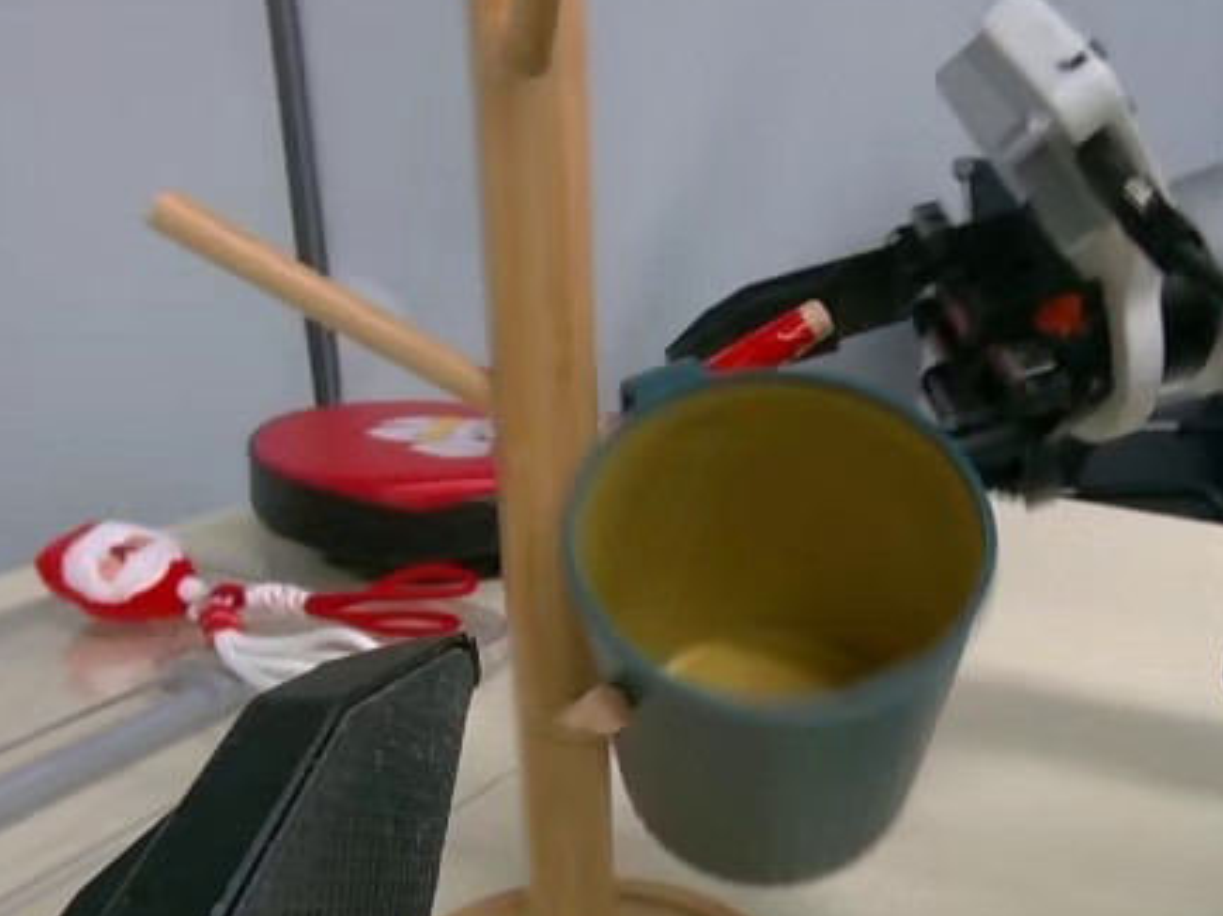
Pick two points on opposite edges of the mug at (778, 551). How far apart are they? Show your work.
Physical size ≈ 10.7 cm
Endpoints: (662, 844), (844, 385)
Size in pixels = √((844 - 662)² + (844 - 385)²) = 494 px
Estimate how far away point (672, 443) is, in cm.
24.0
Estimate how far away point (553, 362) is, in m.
0.226
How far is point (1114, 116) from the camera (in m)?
0.253
